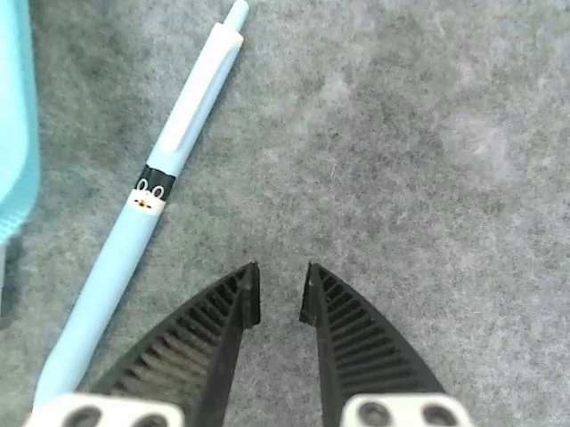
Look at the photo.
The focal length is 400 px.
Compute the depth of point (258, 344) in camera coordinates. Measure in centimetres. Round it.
Roughly 13 cm from the viewpoint.
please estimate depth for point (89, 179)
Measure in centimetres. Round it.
It's about 13 cm away.
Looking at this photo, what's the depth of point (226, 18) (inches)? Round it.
About 6 in from the camera.
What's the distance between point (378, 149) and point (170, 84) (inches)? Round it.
Looks like 3 in.
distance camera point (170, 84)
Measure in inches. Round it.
Approximately 5 in.
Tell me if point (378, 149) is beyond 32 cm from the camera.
Nope.
